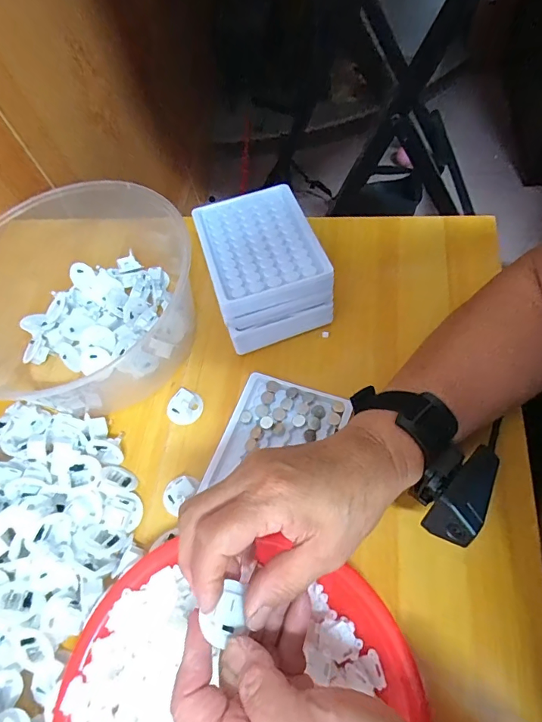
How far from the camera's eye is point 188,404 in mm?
392

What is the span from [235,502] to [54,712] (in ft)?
0.68

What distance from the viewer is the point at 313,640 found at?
0.954 ft

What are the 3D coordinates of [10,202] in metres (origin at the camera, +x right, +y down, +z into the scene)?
(-0.336, -0.205, 0.558)

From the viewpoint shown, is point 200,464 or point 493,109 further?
point 493,109

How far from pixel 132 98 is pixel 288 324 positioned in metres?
0.71

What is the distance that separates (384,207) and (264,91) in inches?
18.15

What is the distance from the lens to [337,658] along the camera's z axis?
0.938ft

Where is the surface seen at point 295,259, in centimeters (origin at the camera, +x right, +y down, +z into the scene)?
(2.1, -8.8, 37.2)

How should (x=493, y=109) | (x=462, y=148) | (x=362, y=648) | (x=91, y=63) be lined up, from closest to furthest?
(x=362, y=648) → (x=91, y=63) → (x=493, y=109) → (x=462, y=148)

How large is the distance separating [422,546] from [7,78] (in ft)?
2.32

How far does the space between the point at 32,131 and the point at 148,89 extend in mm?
766

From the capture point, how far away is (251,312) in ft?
1.20

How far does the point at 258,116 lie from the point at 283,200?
3.270 ft

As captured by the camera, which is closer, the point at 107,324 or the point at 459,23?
the point at 107,324

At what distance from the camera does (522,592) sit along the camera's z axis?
11.55 inches

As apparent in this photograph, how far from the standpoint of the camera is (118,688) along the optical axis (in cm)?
28.6

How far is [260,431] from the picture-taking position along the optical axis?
37.1 cm

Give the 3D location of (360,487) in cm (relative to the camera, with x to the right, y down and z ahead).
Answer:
(5.0, 7.1, 24.2)

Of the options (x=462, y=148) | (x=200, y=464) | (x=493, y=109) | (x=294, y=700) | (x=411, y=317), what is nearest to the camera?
(x=294, y=700)

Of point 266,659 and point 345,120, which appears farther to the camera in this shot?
point 345,120

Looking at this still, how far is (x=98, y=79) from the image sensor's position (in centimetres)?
71.3

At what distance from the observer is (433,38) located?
82.4cm
